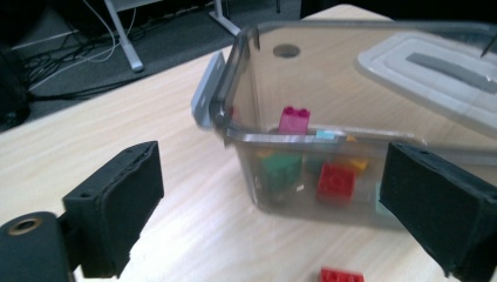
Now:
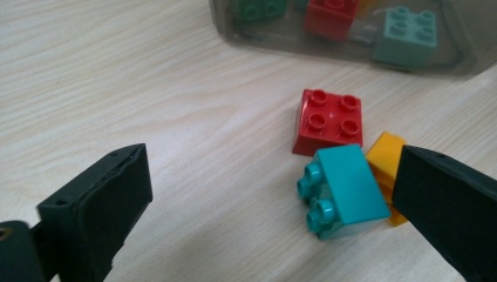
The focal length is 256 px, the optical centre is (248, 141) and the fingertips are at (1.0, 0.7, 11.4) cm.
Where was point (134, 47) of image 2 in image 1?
[193, 218]
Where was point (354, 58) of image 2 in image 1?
[356, 220]
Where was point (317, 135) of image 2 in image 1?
out of view
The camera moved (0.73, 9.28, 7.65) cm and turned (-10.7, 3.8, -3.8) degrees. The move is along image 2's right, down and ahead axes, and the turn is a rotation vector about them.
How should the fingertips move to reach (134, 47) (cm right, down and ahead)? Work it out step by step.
Match in image 1: (193, 218)
Lens distortion: small
Without the rotation = (193, 218) rotated by (10.7, -3.8, 3.8) degrees = (174, 165)
Shift in y = 165 - 47 = 118 px
Pixels from centre = 165 - 141 = 24 px
Depth = (focal length · move down - pixels from centre · move ahead) / shift = (256 · 9.28 - 24 · 7.65) / 118 = (2375.68 - 183.6) / 118 = 2192.08 / 118 = 18.6 cm
Right of the camera = (x - centre x) · depth / focal length = (134 - 248) · 18.6 / 256 = -8.3 cm
Down from the camera = (y - centre y) · depth / focal length = (47 - 141) · 18.6 / 256 = -6.8 cm
From the fingertips = (right, down, depth) - fingertips = (-8.3, -6.8, 18.6) - (1.0, 0.7, 11.4) = (-9.3, -7.5, 7.2) cm
Would the fingertips close on that exact spot? no
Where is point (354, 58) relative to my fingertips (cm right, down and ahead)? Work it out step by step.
Match in image 1: (356, 220)
Lens distortion: small
Without the rotation = (356, 220) rotated by (10.7, -3.8, 3.8) degrees = (329, 175)
Shift in y = 175 - 58 = 117 px
Pixels from centre = 175 - 141 = 34 px
Depth = (focal length · move down - pixels from centre · move ahead) / shift = (256 · 9.28 - 34 · 7.65) / 117 = (2375.68 - 260.1) / 117 = 2115.58 / 117 = 18.1 cm
Right of the camera = (x - centre x) · depth / focal length = (354 - 248) · 18.1 / 256 = 7.5 cm
Down from the camera = (y - centre y) · depth / focal length = (58 - 141) · 18.1 / 256 = -5.9 cm
From the fingertips = (right, down, depth) - fingertips = (7.5, -5.9, 18.1) - (1.0, 0.7, 11.4) = (6.5, -6.6, 6.7) cm
Would the fingertips close on that exact spot? no
